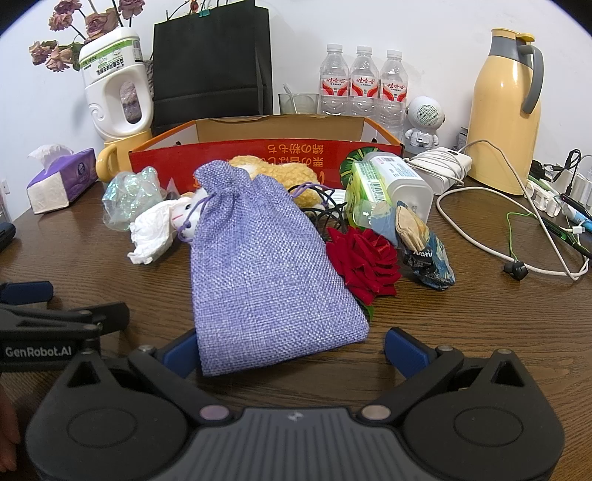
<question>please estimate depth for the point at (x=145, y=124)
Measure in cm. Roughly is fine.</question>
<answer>approximately 38 cm</answer>
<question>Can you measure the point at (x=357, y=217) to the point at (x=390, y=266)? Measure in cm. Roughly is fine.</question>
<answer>approximately 5 cm</answer>
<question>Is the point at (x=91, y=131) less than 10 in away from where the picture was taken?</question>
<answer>nope</answer>
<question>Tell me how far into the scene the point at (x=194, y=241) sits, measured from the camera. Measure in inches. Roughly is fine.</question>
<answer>approximately 6 in</answer>
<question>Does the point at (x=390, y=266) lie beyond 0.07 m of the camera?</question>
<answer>yep</answer>
